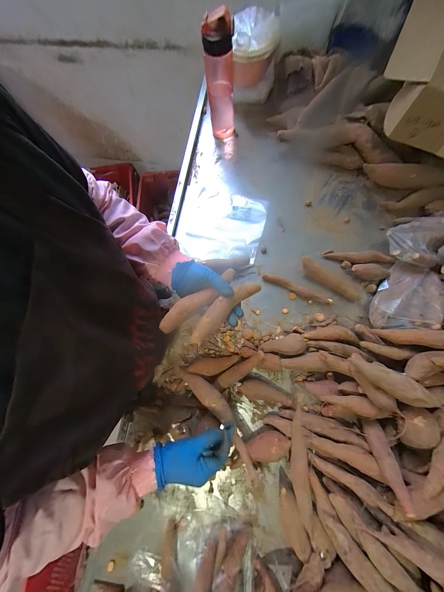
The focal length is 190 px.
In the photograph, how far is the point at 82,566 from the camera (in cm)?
102.7

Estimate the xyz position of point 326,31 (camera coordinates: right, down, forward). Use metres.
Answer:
(0.543, -1.370, 0.999)

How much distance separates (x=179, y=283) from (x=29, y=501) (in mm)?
335

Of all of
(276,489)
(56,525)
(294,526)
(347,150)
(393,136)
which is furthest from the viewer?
(347,150)

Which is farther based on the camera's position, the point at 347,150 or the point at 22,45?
the point at 22,45

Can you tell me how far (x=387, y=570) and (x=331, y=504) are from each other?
0.088m

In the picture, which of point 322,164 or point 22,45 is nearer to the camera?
point 322,164

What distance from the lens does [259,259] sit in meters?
0.513

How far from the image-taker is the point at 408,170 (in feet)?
1.845

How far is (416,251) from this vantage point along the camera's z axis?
1.457ft

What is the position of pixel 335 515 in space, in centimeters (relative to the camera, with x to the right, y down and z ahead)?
(20.3, 39.2, 34.5)

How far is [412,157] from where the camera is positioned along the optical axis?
538 millimetres

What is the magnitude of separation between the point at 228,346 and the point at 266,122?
0.930 metres

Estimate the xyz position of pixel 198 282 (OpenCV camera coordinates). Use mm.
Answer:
(-39, -24, 325)

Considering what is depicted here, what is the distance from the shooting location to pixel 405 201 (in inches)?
21.40

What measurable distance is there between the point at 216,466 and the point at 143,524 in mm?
257

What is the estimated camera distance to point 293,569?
379 millimetres

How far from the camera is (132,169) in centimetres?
139.8

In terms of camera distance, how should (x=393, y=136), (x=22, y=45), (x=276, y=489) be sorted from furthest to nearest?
(x=22, y=45)
(x=393, y=136)
(x=276, y=489)

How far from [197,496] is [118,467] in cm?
24.3

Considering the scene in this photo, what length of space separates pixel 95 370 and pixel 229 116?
37.92 inches

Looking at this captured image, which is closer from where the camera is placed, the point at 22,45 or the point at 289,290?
the point at 289,290

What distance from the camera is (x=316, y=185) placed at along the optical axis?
2.014ft
